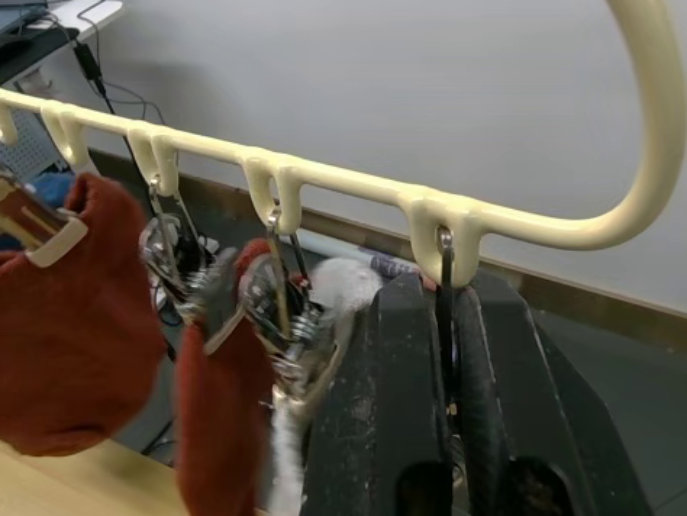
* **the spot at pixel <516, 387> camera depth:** 6.6 centimeters
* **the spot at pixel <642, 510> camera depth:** 5.8 centimeters
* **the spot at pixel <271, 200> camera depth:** 12.4 centimeters
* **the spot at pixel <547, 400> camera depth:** 6.5 centimeters
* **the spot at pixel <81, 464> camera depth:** 44.0 centimeters
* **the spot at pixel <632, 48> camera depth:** 6.5 centimeters
